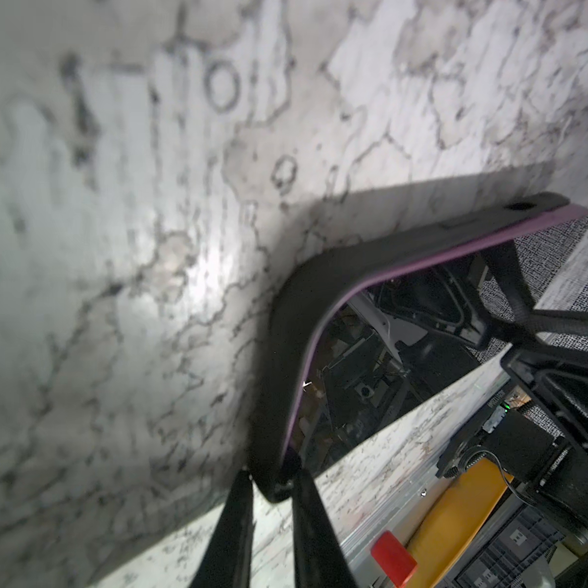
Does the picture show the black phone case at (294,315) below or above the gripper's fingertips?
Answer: above
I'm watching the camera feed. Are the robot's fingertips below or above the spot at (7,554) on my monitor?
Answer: above
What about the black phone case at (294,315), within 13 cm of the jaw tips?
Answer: yes
